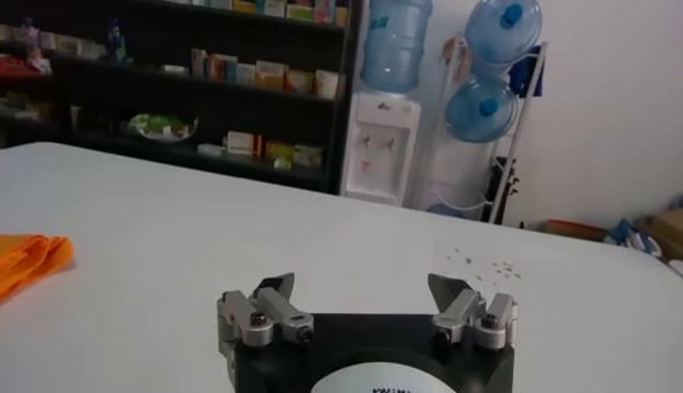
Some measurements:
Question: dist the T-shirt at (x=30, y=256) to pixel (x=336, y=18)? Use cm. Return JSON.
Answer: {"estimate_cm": 160}

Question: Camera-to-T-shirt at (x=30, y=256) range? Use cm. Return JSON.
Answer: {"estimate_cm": 36}

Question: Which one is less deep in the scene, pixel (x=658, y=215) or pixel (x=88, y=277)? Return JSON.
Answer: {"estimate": "pixel (x=88, y=277)"}

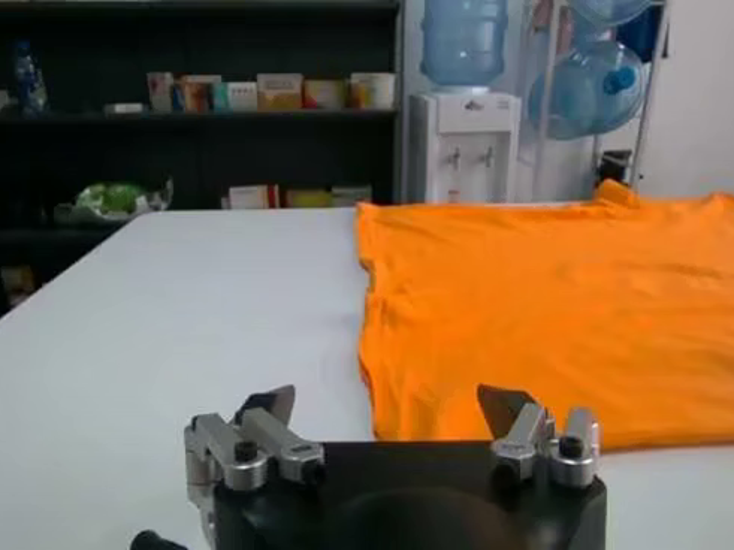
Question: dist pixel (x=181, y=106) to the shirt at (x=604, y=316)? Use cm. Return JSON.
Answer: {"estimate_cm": 171}

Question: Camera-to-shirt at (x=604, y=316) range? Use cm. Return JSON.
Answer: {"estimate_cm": 36}

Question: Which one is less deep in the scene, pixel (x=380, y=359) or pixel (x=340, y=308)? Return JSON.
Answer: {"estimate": "pixel (x=380, y=359)"}

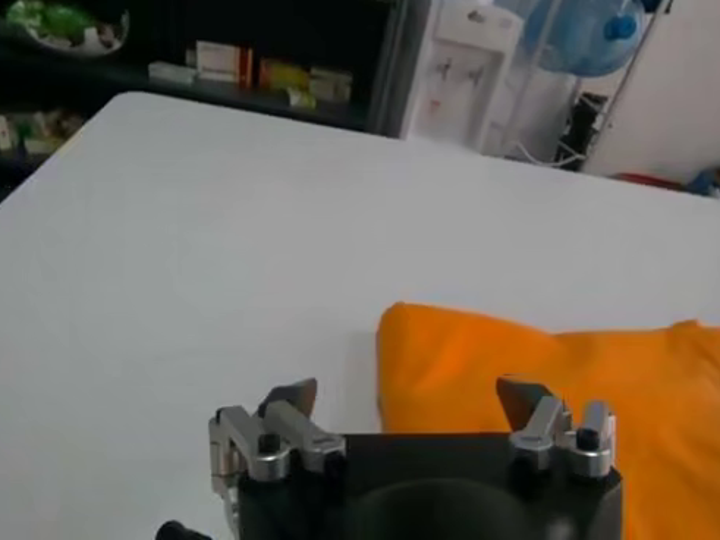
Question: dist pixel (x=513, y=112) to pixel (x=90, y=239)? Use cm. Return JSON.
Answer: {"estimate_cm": 156}

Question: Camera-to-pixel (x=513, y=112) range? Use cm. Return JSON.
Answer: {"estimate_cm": 164}

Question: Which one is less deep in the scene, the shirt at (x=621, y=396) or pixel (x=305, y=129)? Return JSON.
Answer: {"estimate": "shirt at (x=621, y=396)"}

